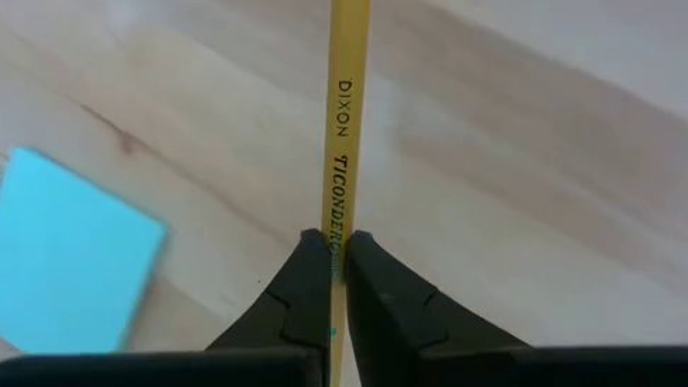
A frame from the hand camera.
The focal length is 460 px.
(1) How much larger is the depth of the spot at pixel x=308, y=99 than that of the yellow wooden pencil at x=342, y=134 in centimeters? Answer in JSON.
Solution: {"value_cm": 6.0}
(2) What's the distance between the yellow wooden pencil at x=342, y=134 and the spot at pixel x=73, y=16 in centimeters? Answer in JSON.
Solution: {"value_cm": 14.3}
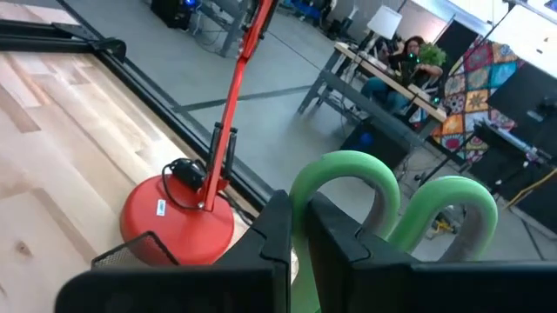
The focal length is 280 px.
(3) How much larger is the depth of the spot at pixel x=320, y=116 than that of the small white sticker at x=161, y=207 in centimeters? Answer in JSON.
Solution: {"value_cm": 307.3}
(4) What's the distance between the small white sticker at x=161, y=207 and the spot at pixel x=173, y=158 in centimeters? Answer in JSON.
Solution: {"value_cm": 13.3}
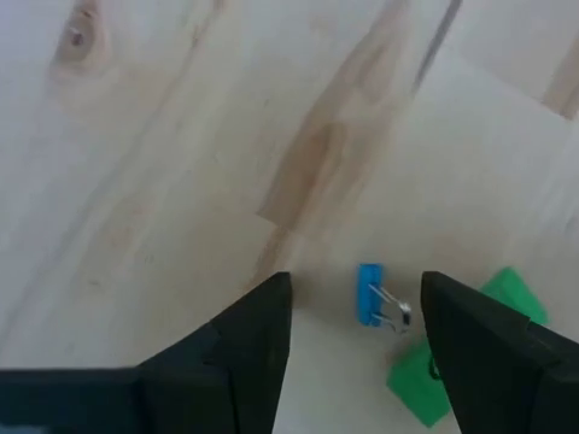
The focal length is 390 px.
(5) What's the distance between the spot at pixel x=25, y=327 and the small blue binder clip at x=369, y=295 in centimeters? Answer in JSON.
Solution: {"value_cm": 9.2}
